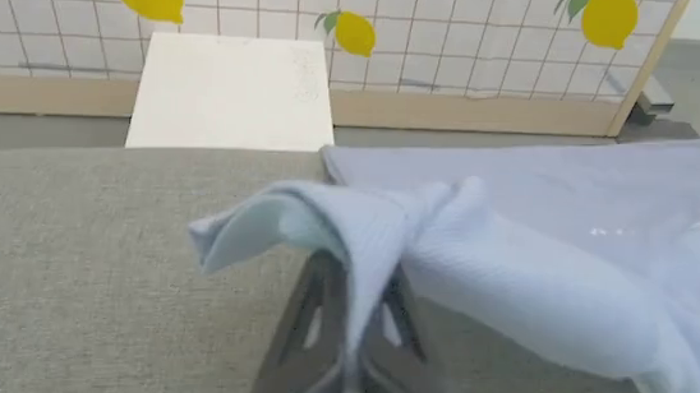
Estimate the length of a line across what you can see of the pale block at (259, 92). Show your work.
True size ≈ 21.3 cm
Edges: (138, 89), (329, 94)
Size in the image = √((329 − 138)² + (94 − 89)²) = 191 px
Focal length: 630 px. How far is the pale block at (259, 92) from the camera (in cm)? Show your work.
Distance from the camera = focal length × true size ÷ size in the image = 630 × 21.3 ÷ 191 = 70.3 cm
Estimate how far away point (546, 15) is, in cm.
79.0
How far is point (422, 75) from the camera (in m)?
0.846
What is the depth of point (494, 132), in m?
0.919
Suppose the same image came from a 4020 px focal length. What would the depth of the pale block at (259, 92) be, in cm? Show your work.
Distance from the camera = focal length × true size ÷ size in the image = 4020 × 21.3 ÷ 191 = 448.3 cm
